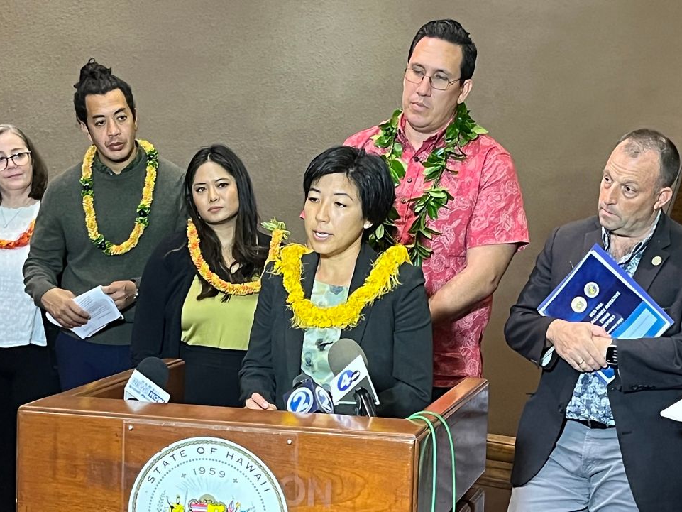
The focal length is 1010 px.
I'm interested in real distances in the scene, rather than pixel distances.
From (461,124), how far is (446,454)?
1.27m

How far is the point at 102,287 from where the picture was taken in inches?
131

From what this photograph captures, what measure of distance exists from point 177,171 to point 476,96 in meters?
1.89

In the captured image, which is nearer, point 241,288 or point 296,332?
point 296,332

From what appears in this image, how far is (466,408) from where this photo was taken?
203 centimetres

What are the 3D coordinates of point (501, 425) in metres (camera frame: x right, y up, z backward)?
(0.77, -0.82, -4.89)

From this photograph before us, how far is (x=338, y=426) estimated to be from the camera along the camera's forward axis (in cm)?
169

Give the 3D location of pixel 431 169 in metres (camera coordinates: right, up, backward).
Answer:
(0.25, 0.24, -2.84)

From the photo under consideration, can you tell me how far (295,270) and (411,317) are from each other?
0.95 ft

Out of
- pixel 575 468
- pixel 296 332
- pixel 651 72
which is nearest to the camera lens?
pixel 296 332

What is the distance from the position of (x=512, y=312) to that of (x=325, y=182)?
0.87 meters

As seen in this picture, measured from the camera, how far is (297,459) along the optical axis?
1687 millimetres

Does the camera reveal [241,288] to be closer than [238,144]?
Yes

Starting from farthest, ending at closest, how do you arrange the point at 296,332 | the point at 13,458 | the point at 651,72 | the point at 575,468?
1. the point at 651,72
2. the point at 13,458
3. the point at 575,468
4. the point at 296,332

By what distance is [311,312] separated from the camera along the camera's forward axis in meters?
2.21

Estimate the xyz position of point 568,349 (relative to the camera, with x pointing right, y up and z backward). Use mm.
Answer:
(583, -240, -2599)

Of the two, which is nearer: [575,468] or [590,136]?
[575,468]

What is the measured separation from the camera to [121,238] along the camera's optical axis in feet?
11.3

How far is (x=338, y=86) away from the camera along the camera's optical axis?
5121 mm

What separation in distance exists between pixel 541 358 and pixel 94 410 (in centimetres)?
135

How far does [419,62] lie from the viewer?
9.19ft

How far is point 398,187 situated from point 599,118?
2195mm

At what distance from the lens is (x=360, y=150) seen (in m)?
2.32
